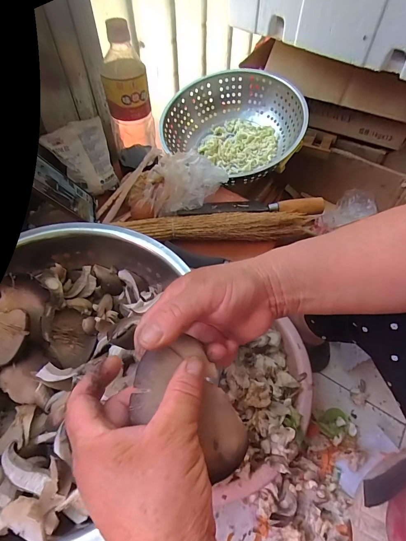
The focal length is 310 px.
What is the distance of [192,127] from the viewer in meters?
0.824

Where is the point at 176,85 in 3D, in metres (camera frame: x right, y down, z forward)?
(-0.070, -0.478, 0.801)

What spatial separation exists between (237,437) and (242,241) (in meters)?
0.398

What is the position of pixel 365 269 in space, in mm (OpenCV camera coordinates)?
(133, -1, 255)

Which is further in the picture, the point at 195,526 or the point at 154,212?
the point at 154,212

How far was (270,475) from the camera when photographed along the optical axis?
471 mm

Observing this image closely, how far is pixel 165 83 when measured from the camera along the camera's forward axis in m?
0.774

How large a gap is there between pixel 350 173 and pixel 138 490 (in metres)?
0.880

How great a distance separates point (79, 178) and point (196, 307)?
0.470 meters

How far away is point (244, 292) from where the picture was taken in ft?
0.760

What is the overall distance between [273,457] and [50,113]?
67.8 cm

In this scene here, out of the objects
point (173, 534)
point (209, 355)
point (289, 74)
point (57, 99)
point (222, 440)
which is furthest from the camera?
point (289, 74)

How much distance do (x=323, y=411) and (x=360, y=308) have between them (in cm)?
50.3

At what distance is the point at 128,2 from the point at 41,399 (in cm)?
72.2

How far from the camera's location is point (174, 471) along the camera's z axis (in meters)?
0.161

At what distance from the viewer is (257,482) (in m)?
0.467

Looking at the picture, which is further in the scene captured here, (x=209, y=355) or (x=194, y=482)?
(x=209, y=355)

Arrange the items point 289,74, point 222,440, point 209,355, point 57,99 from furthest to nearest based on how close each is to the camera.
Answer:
point 289,74 → point 57,99 → point 209,355 → point 222,440

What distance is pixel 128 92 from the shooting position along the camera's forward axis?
1.624 ft

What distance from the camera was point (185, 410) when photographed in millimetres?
186

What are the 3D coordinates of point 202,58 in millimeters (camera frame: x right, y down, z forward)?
(-2, -586, 858)

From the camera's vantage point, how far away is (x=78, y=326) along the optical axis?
435mm

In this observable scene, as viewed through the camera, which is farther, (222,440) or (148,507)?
(222,440)
